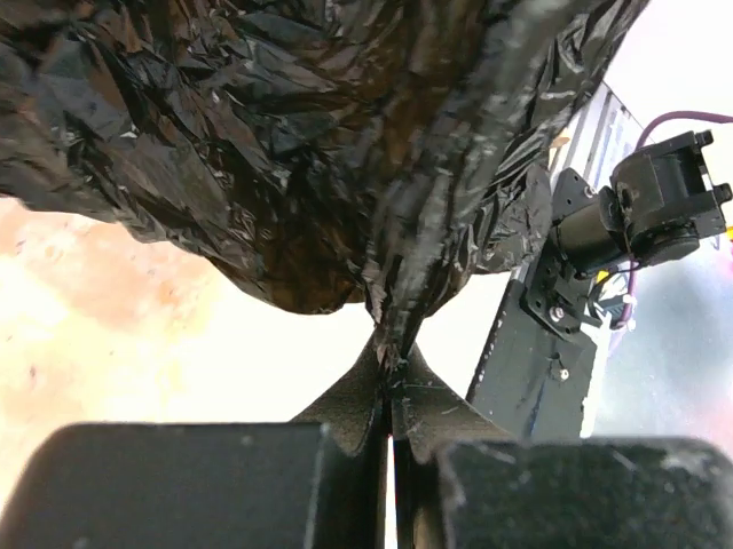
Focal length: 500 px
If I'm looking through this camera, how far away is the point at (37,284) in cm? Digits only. 24.9
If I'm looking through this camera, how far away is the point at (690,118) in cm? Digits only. 63.3
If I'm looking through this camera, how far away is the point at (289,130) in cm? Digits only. 10.5
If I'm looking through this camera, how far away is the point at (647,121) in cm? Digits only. 67.0
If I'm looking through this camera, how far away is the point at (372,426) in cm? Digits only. 7.8
